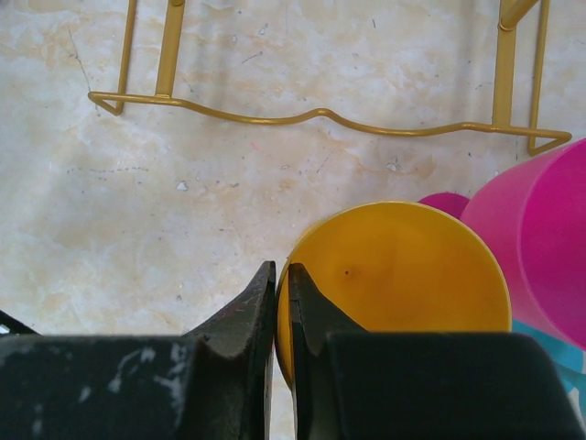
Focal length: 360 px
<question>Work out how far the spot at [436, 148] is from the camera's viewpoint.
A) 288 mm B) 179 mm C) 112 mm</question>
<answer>A</answer>
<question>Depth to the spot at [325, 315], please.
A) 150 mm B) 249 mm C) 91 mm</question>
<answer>C</answer>
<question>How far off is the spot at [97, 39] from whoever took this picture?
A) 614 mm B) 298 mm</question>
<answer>B</answer>
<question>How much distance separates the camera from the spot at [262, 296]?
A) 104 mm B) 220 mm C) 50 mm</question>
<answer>A</answer>
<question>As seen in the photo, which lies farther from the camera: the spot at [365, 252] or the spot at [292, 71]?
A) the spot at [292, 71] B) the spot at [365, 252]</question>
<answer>A</answer>
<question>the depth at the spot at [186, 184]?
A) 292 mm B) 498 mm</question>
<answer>A</answer>
